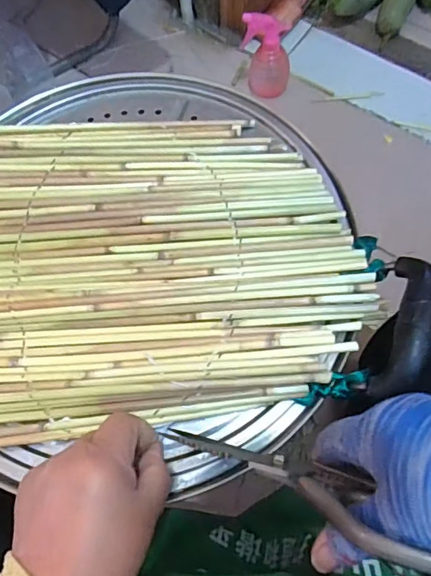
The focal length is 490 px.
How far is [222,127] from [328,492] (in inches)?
11.59

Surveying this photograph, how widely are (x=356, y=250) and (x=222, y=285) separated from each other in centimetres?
10.8

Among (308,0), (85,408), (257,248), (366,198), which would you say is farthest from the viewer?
(308,0)

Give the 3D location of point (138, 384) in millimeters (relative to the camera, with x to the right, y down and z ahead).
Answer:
(-52, 65, 330)

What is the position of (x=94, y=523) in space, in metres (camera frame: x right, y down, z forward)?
(-0.062, 0.121, 0.252)

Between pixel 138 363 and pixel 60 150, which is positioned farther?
pixel 60 150

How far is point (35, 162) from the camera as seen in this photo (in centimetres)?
39.6

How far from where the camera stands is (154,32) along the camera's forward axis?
110.3cm

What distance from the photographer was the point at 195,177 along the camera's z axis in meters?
0.403

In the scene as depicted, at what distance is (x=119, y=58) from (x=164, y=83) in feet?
2.362

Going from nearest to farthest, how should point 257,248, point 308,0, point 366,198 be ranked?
point 257,248 < point 366,198 < point 308,0

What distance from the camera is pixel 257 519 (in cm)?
49.0

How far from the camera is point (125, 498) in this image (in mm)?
262

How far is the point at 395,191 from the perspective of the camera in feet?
3.073

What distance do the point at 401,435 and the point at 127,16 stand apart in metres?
1.151

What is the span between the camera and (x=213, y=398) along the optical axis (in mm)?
335

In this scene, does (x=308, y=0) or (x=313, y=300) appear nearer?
(x=313, y=300)

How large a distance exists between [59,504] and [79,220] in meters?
0.216

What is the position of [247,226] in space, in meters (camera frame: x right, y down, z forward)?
(0.025, -0.048, 0.384)

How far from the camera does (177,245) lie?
383 millimetres

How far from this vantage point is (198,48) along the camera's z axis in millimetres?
1090

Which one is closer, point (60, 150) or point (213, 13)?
point (60, 150)

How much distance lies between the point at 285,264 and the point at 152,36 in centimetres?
93.4
